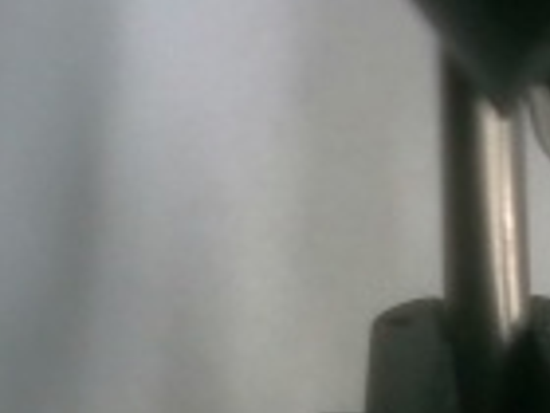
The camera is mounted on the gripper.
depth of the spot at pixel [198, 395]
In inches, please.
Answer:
Approx. 5.3 inches.
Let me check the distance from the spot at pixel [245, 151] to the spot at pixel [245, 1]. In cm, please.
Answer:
Approx. 2.7 centimeters.
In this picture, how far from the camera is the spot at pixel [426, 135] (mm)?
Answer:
Approx. 175 millimeters.
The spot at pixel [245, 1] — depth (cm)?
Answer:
Approx. 15.6 centimeters.
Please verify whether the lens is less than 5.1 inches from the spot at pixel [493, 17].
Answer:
Yes.
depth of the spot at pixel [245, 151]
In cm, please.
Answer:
Approx. 14.9 centimeters.
